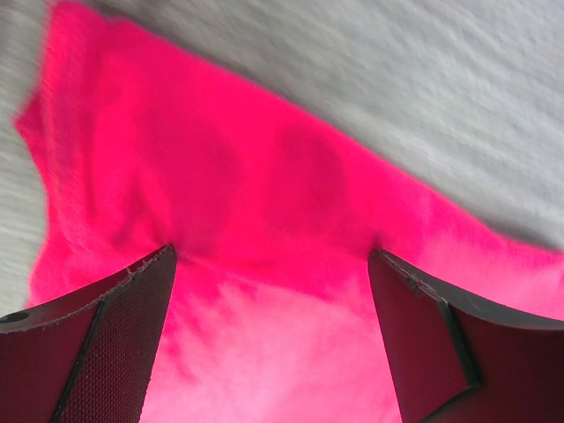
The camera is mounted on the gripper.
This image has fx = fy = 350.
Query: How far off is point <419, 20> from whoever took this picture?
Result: Around 0.132 m.
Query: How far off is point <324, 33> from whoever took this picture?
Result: Around 0.129 m.
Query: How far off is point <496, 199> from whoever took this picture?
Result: Around 0.172 m.
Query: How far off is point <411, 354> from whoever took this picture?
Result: Around 0.104 m.
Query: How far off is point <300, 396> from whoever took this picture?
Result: Around 0.200 m.
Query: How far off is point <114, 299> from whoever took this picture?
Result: Around 0.092 m.
